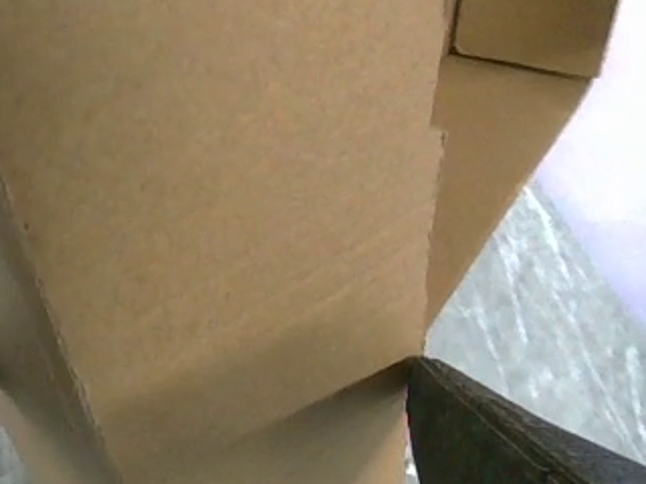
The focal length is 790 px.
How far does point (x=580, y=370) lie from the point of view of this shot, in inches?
23.2 inches
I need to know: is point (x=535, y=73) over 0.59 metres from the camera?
No
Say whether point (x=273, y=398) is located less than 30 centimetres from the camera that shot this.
Yes
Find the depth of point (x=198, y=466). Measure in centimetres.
12.6 centimetres
